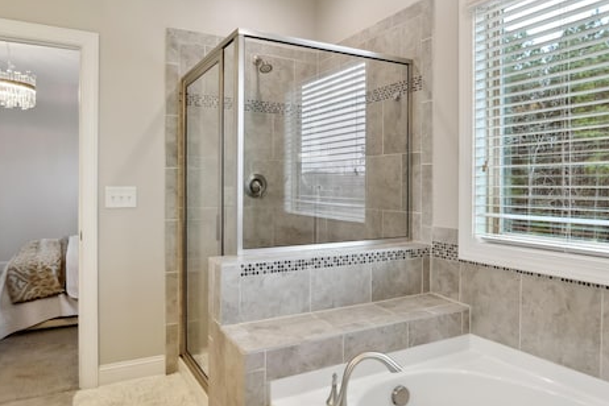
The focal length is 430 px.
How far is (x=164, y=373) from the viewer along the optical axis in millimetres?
2868

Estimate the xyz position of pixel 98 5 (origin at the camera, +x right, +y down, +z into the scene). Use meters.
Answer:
(-1.26, -1.20, 2.62)

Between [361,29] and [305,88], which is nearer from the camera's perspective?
[305,88]

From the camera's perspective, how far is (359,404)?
1.59m

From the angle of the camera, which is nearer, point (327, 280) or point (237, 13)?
point (327, 280)

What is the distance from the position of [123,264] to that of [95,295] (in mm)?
232

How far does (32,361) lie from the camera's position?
309 cm

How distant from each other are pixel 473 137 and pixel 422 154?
1.16ft

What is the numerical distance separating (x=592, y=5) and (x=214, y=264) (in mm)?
1857

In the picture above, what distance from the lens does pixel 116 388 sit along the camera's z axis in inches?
105

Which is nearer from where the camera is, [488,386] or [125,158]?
[488,386]

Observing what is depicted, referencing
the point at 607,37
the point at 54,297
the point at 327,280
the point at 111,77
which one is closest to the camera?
the point at 607,37

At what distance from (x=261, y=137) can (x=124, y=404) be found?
168cm

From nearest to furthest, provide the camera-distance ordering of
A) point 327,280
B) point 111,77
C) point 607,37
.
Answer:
point 607,37 < point 327,280 < point 111,77

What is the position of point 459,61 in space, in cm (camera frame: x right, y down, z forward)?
(78, -71, 209)

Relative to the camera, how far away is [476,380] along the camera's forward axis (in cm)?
180

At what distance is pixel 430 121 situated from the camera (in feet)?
7.53

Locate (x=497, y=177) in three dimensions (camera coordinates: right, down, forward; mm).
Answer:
(915, -123, 1992)

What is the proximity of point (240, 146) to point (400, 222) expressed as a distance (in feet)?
3.31

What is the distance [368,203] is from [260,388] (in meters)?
1.22

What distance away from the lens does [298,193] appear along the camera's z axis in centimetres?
240

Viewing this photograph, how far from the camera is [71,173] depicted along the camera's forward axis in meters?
6.16

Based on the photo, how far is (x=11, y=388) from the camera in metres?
2.70
